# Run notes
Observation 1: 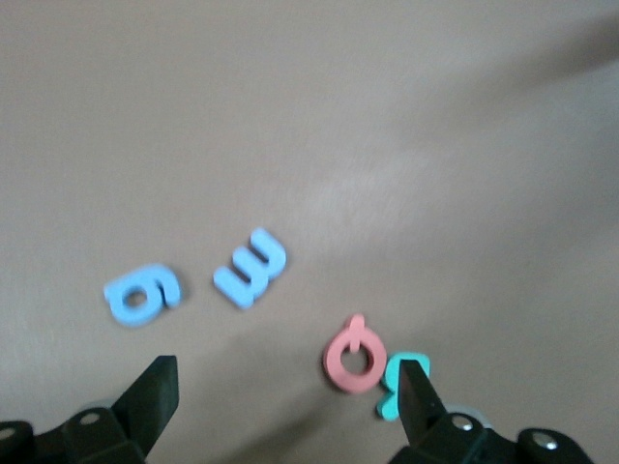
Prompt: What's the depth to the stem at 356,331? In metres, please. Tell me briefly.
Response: Approximately 0.199 meters.

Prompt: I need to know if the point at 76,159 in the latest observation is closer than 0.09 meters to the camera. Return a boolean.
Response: false

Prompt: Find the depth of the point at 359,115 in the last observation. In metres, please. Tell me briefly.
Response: That's 0.227 meters.

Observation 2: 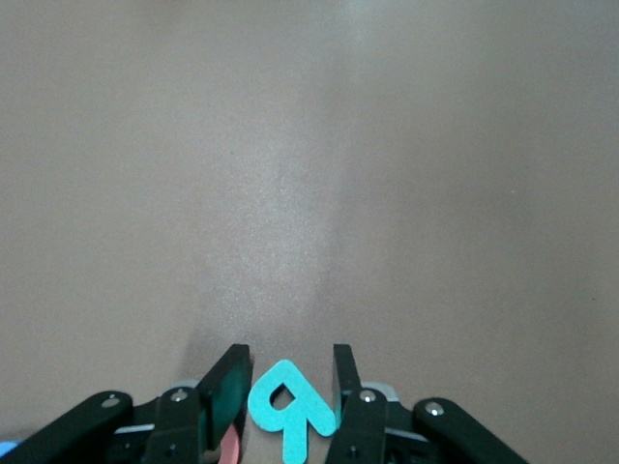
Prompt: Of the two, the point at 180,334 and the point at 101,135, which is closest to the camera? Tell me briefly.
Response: The closer one is the point at 180,334.

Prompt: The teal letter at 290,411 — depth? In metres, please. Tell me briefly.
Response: The teal letter at 290,411 sits about 0.146 meters away.

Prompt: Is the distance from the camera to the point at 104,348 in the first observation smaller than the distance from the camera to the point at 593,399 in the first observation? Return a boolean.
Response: true

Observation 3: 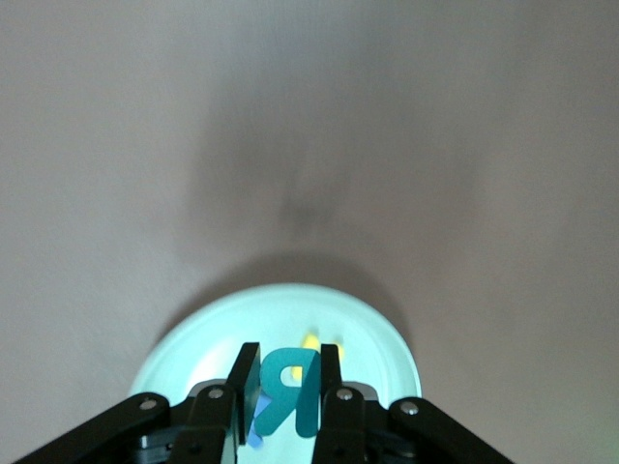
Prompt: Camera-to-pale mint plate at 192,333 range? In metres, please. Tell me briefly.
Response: Somewhere near 0.235 meters.

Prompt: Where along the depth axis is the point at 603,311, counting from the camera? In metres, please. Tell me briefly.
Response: It's 0.322 meters away.

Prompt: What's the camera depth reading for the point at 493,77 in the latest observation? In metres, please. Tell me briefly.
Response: Around 0.268 meters.

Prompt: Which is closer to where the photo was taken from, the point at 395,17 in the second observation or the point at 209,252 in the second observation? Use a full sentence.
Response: The point at 209,252 in the second observation is nearer the lens.

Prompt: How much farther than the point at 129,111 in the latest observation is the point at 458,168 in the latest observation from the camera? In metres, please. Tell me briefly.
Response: Roughly 0.051 meters farther from the camera.

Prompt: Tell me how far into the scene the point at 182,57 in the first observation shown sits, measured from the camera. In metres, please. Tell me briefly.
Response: Somewhere near 0.212 meters.

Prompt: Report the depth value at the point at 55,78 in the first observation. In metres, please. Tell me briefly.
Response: Looks like 0.196 meters.

